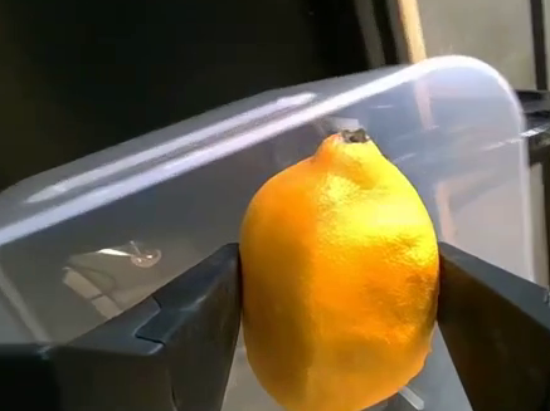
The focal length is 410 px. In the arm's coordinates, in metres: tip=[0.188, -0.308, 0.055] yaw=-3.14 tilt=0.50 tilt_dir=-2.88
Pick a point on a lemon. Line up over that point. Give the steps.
Lemon: at (340, 277)
Where the gripper would land: (344, 260)
Gap right in the image ≈ -0.013 m
Gap up in the image ≈ 0.007 m (measured parallel to the ground, though from here the point appears below the landing spot)
Image right, in the arm's axes = (cos(yaw), sin(yaw)) = (cos(-3.14), sin(-3.14)) = (-1.000, -0.002)
Image up, in the arm's axes = (-sin(yaw), cos(yaw)) = (0.002, -1.000)
Move = gap right * image right + gap up * image up = -0.013 * (-1.000, -0.002) + 0.007 * (0.002, -1.000) = (0.013, -0.007) m
New position = tip + move = (0.188, -0.308) + (0.013, -0.007) = (0.201, -0.315) m
Distance to move = sqrt(0.013^2 + (-0.007)^2) = 0.015 m
Lined up already (within 0.02 m)? 0.015 < 0.02, so yes
